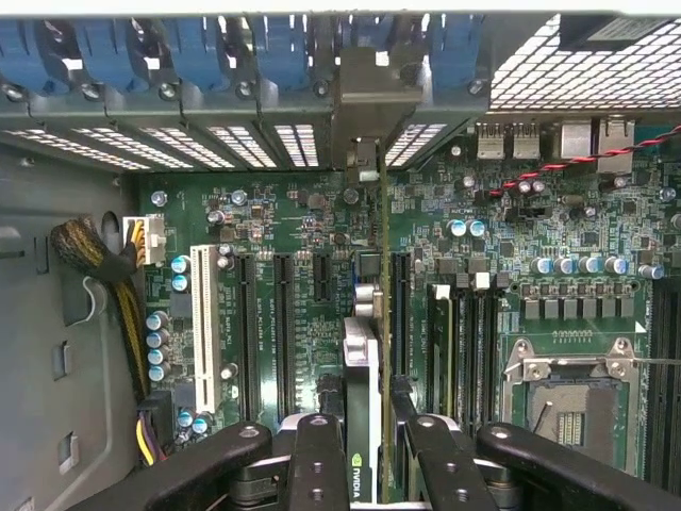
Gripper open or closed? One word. Open
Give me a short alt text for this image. Robot gripper around an NVIDIA card inside an open PC case.
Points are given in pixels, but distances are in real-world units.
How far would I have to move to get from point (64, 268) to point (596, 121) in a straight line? approximately 24.2 cm
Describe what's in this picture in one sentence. A black two-fingered gripper reaches into an open computer case, with its fingers on either side of an upright NVIDIA card above a green motherboard.
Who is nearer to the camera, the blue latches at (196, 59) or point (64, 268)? the blue latches at (196, 59)
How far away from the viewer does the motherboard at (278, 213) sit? approximately 22.1 cm
